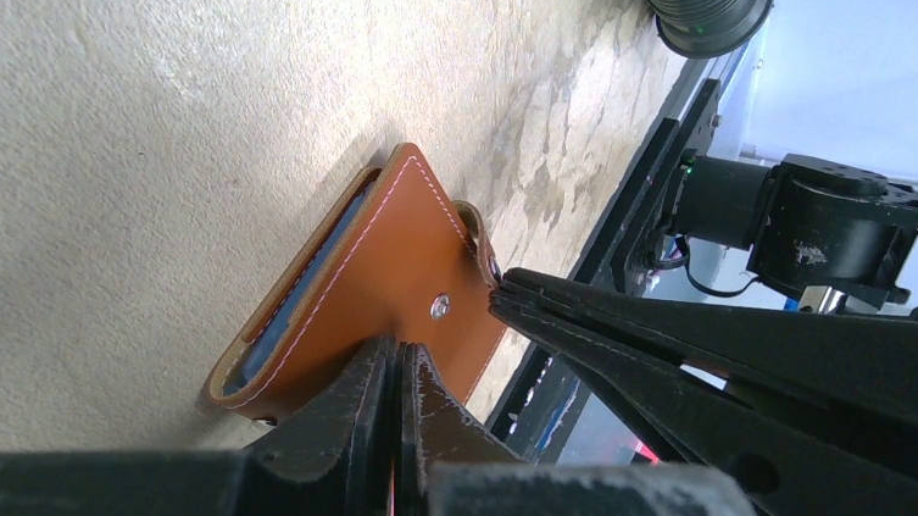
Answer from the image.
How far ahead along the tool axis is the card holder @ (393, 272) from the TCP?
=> 1.4 centimeters.
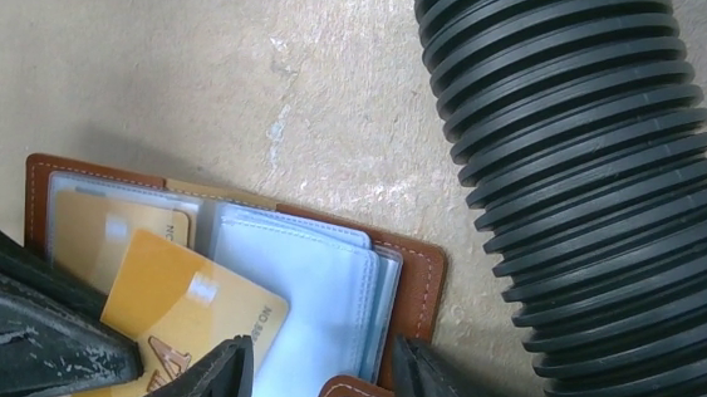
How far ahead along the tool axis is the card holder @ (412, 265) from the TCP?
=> 1.4 centimeters.
